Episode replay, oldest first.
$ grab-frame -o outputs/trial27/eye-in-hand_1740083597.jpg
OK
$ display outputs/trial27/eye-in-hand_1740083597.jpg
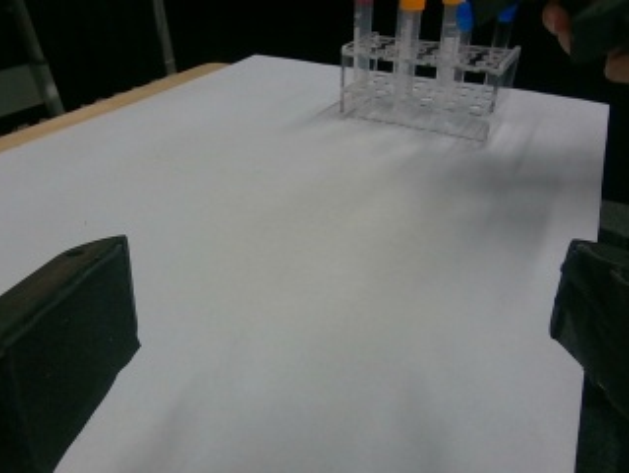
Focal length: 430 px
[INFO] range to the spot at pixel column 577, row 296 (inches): 3
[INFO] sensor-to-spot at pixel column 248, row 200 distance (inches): 13
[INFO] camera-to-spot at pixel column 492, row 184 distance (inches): 14
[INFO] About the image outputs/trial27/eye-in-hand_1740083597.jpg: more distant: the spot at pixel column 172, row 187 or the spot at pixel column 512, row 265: spot at pixel column 172, row 187
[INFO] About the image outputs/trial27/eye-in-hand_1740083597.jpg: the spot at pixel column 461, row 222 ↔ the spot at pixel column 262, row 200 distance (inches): 6
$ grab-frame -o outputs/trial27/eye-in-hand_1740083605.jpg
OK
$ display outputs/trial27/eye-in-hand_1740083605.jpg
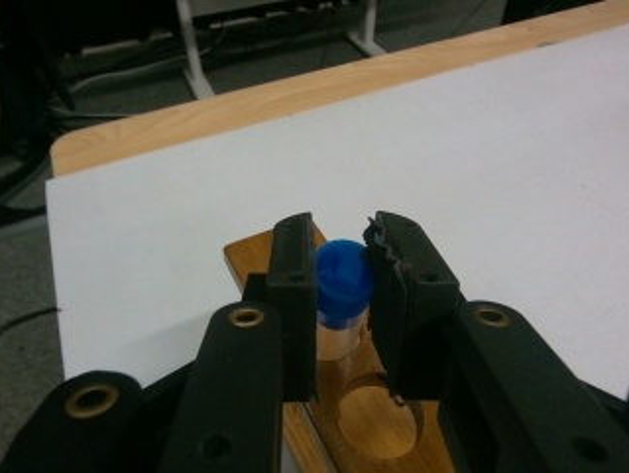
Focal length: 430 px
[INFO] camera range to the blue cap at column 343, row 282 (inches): 4
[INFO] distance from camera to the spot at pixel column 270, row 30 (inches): 78
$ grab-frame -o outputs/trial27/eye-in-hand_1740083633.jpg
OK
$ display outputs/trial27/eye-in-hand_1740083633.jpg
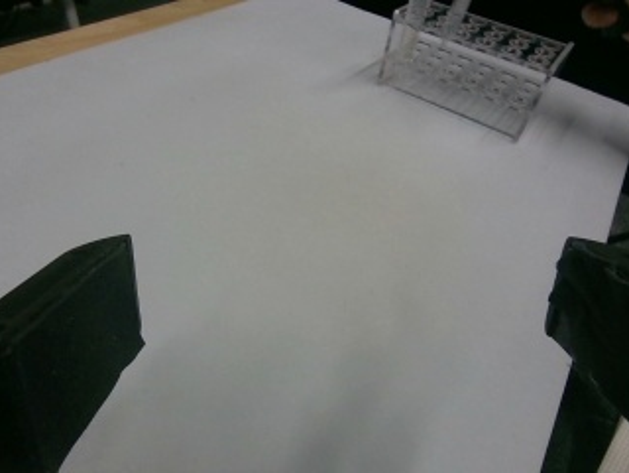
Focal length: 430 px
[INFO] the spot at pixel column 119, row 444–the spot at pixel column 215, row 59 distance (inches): 15
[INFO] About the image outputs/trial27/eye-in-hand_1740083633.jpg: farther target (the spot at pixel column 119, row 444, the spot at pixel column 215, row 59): spot at pixel column 215, row 59
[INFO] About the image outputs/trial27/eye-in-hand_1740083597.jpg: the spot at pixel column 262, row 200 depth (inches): 13
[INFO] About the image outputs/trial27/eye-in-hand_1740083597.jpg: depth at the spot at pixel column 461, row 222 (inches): 12
